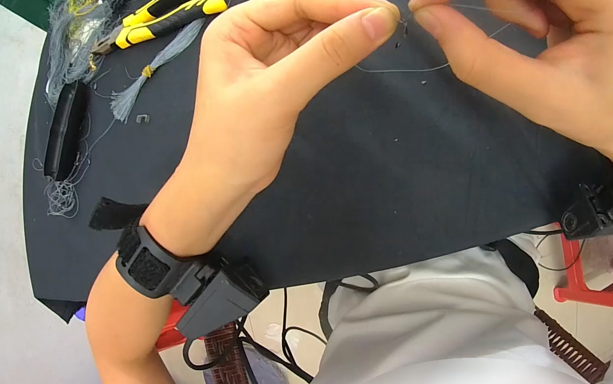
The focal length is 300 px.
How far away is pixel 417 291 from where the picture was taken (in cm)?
28.3

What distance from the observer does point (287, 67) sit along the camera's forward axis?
3.90 inches

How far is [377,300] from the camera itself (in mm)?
304

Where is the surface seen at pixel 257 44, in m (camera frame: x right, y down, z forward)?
(-0.024, -0.064, 0.121)

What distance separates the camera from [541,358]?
0.153 metres

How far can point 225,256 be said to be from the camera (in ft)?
0.645

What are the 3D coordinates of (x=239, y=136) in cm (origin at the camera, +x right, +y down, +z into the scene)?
(-2.5, -2.1, 11.0)

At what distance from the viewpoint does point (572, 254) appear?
626mm

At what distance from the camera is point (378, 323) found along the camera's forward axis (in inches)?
11.04

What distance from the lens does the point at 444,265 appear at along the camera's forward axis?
0.964 ft

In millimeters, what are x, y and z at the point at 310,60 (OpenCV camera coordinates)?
(0, -45, 98)

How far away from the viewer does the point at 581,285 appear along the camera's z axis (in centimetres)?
58.1
